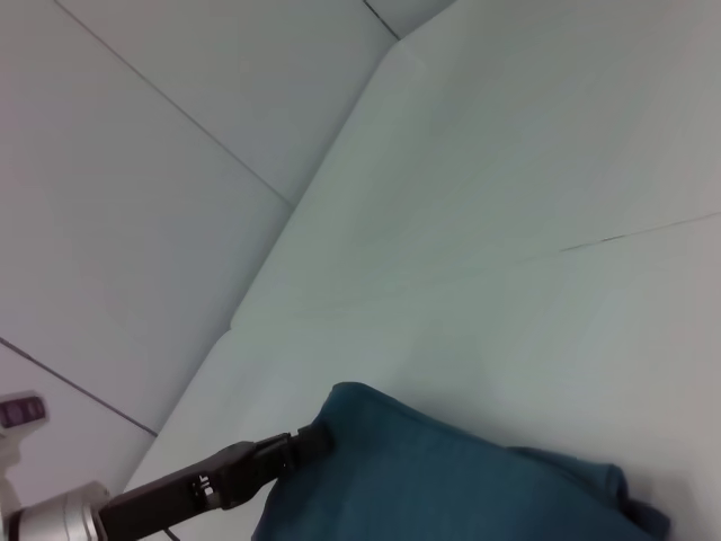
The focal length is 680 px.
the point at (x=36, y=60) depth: 81 cm
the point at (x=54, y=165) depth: 81 cm
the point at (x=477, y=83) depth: 78 cm
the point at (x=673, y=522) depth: 30 cm
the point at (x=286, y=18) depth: 103 cm
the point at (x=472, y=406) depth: 44 cm
